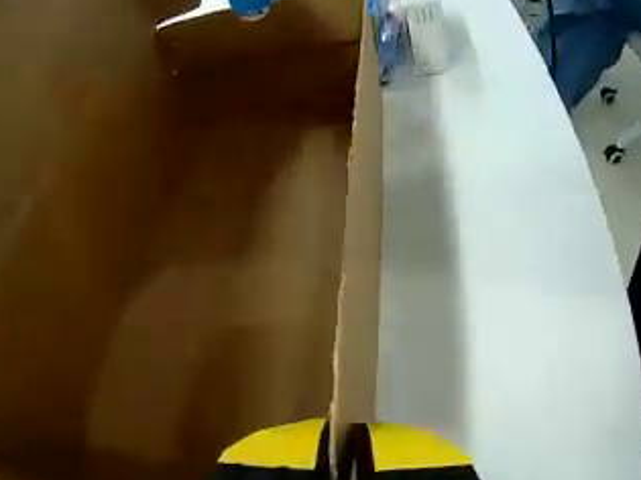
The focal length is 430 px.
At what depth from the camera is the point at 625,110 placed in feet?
3.903

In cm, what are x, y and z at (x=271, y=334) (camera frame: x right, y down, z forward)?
(-2.2, 4.3, 19.3)

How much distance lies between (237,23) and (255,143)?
0.258 ft

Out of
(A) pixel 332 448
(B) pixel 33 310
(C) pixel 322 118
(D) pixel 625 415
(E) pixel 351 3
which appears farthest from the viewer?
(C) pixel 322 118

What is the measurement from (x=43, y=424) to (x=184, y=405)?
2.74 inches

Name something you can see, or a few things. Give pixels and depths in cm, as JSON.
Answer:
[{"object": "white counter", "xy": [507, 249], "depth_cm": 20.0}]

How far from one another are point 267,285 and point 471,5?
0.362 m

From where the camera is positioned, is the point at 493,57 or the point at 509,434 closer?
the point at 509,434

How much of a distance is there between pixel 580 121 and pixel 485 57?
3.973 feet

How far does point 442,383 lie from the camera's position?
170 millimetres

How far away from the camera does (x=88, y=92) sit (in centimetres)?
19.3

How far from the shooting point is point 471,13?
1.201 feet

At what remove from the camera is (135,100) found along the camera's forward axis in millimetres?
232

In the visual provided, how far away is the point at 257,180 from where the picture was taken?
25.2 cm

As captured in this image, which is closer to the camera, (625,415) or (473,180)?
(625,415)

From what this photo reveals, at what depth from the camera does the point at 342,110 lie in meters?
0.277

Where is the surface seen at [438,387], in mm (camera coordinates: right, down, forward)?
(50, 63, 170)

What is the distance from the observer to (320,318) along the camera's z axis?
19.6 cm
